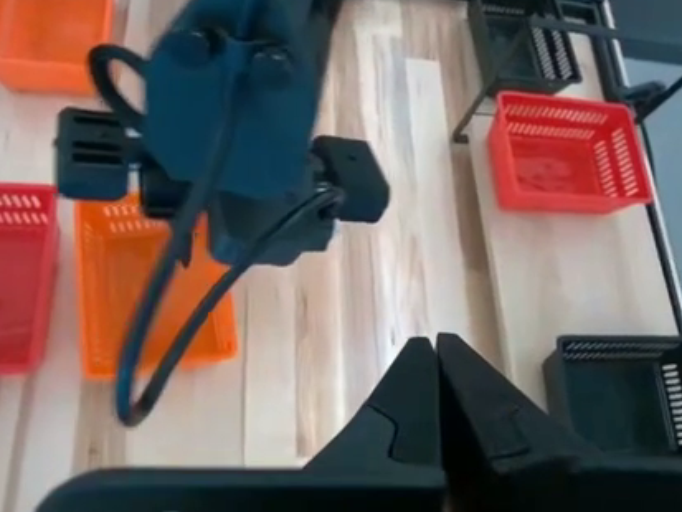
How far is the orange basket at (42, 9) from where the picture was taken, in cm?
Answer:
About 55.5 centimetres from the camera.
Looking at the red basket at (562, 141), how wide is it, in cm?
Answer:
Maybe 15.9 centimetres.
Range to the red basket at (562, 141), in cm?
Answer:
Somewhere near 59.2 centimetres.
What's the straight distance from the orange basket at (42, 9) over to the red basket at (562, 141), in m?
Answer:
My estimate is 0.575 metres.
